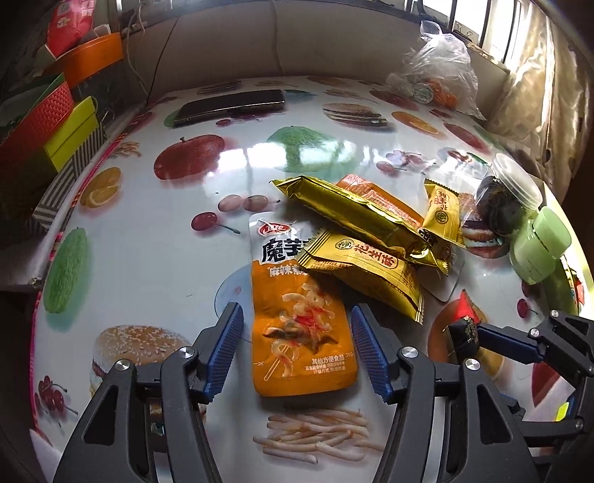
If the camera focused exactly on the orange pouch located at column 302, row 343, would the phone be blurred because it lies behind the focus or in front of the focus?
Behind the focus.

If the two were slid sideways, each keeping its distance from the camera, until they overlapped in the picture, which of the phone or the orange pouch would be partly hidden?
The phone.

